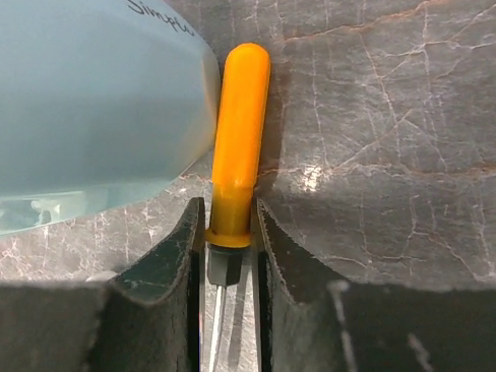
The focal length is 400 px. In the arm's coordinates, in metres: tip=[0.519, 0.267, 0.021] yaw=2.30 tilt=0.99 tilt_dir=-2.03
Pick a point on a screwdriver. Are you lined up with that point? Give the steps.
Screwdriver: at (240, 137)
Spot straight below the gripper: (229, 206)
Error right in the picture ≈ 0.009 m
Error up in the picture ≈ 0.025 m
Picture right, in the arm's axes = (cos(yaw), sin(yaw)) = (cos(2.30), sin(2.30)) = (-0.666, 0.746)
Picture up, in the arm's axes = (-sin(yaw), cos(yaw)) = (-0.746, -0.666)
Move = error right × picture right + error up × picture up = 0.009 × (-0.666, 0.746) + 0.025 × (-0.746, -0.666) = (-0.025, -0.010) m
New position = tip + move = (0.519, 0.267) + (-0.025, -0.010) = (0.494, 0.257) m
Distance to move = √((-0.025)² + (-0.010)²) = 0.027 m
Lined up (within 0.02 m)? 0.027 ≥ 0.02, so no
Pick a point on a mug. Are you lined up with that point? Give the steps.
Mug: at (44, 85)
Spot straight below the gripper: (229, 206)
Error right in the picture ≈ 0.005 m, ignoring height (the point only appears left of the landing spot because of the viewpoint)
Error up in the picture ≈ 0.031 m
Picture right, in the arm's axes = (cos(yaw), sin(yaw)) = (cos(2.30), sin(2.30)) = (-0.666, 0.746)
Picture up, in the arm's axes = (-sin(yaw), cos(yaw)) = (-0.746, -0.666)
Move = error right × picture right + error up × picture up = 0.005 × (-0.666, 0.746) + 0.031 × (-0.746, -0.666) = (-0.026, -0.017) m
New position = tip + move = (0.519, 0.267) + (-0.026, -0.017) = (0.493, 0.250) m
Distance to move = √((-0.026)² + (-0.017)²) = 0.031 m
Lined up (within 0.02 m)? 0.031 ≥ 0.02, so no
